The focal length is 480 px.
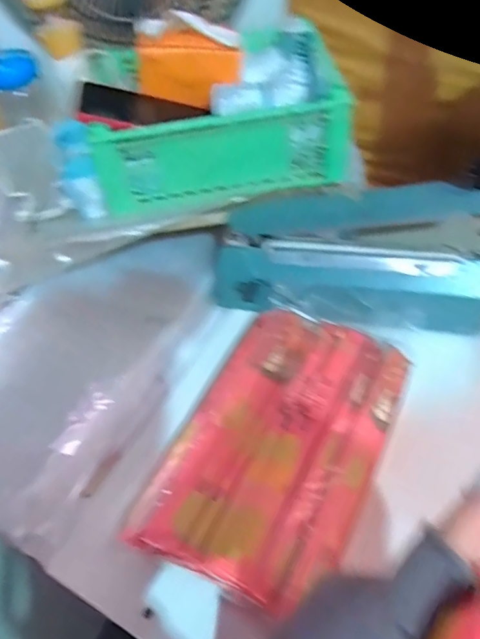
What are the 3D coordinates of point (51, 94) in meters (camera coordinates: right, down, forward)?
(-0.229, -0.274, 0.583)

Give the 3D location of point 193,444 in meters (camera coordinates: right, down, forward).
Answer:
(-0.043, 0.118, 0.450)

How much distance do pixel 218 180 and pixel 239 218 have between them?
5.9 cm

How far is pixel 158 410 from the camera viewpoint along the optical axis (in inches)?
20.05

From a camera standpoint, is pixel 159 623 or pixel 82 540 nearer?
pixel 159 623

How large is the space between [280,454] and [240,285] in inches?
8.32

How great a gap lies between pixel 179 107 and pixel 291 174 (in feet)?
0.53

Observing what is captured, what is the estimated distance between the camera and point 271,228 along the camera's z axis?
53.0 cm

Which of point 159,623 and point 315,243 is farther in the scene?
point 315,243

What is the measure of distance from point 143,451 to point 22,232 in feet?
0.96

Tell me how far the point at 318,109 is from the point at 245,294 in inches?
8.44

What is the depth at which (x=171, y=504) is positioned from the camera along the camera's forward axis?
41.2cm

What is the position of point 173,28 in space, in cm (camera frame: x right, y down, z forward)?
(-7.3, -32.0, 52.6)

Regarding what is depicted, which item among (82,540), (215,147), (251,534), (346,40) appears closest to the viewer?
(251,534)

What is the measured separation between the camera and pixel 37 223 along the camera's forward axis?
1.826ft

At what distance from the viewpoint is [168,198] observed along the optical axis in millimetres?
566

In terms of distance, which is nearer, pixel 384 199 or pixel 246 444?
pixel 246 444

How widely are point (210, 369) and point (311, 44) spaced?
0.40 meters

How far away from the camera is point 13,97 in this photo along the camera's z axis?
57.1 cm

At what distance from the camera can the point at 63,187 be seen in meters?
0.54

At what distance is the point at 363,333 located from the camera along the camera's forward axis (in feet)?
1.63

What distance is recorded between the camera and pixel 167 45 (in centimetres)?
53.3

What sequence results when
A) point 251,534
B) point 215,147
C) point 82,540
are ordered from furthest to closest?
1. point 215,147
2. point 82,540
3. point 251,534
